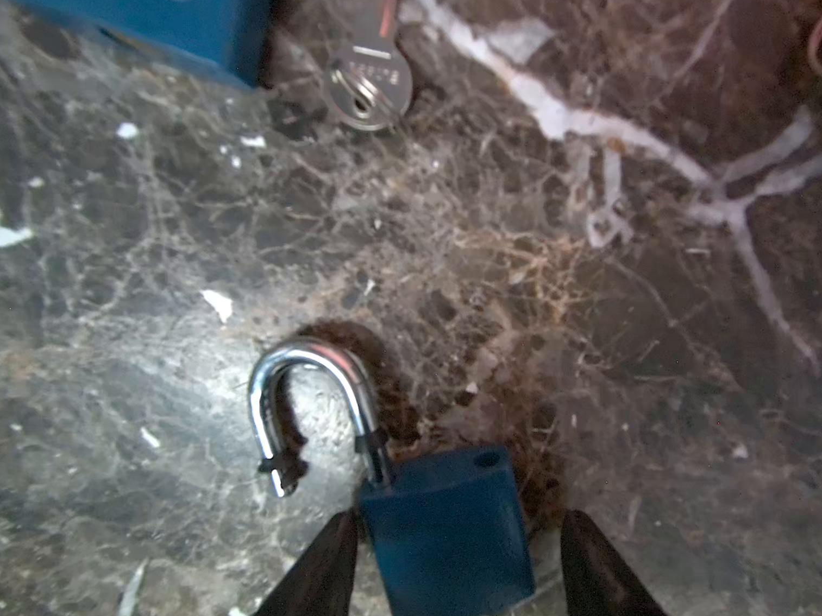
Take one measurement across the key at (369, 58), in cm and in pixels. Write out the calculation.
True span ~ 1.6 cm
Opposite edges: (328, 64), (401, 54)
Span in the image = sqrt((401 - 328)**2 + (64 - 54)**2) = 74 px
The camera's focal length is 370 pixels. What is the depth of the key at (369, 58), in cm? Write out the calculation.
Distance from the camera = focal length * true span / span in the image = 370 * 1.6 / 74 = 8.0 cm
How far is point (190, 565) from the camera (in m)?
0.103
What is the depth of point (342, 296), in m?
0.090
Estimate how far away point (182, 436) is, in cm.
9.7
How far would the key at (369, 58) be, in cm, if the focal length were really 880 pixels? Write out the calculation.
Distance from the camera = focal length * true span / span in the image = 880 * 1.6 / 74 = 19.0 cm
